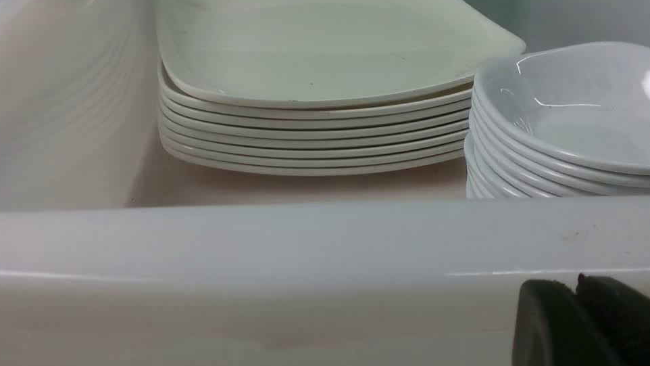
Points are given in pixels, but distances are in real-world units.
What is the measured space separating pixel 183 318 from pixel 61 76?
22.2 cm

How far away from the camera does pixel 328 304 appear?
140 millimetres

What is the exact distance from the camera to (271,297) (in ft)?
0.456

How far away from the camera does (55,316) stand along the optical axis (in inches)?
5.64

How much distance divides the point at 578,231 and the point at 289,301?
0.071m

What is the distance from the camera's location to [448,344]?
6.28 inches

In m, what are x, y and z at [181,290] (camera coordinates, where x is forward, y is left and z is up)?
(0.140, 0.032, -0.024)

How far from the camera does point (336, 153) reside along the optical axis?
0.371 metres

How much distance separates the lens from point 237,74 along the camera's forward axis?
41.3 centimetres

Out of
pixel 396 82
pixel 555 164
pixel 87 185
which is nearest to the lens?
pixel 555 164

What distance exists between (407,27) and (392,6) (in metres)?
0.040

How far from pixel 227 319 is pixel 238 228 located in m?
0.022

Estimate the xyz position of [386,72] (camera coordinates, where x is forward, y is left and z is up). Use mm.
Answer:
(416, -42, 76)

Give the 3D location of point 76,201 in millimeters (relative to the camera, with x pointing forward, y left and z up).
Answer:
(328, 132, -10)

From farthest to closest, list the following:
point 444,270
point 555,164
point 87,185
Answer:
point 87,185 → point 555,164 → point 444,270

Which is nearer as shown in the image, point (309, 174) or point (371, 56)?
point (309, 174)

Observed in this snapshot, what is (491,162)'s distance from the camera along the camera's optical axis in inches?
11.42

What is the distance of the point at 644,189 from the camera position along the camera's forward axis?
0.251 m

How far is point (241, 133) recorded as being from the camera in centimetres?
36.0

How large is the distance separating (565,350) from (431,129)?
284 mm

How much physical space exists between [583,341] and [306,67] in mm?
353

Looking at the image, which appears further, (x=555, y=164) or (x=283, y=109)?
(x=283, y=109)

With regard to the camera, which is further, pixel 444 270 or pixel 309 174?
pixel 309 174
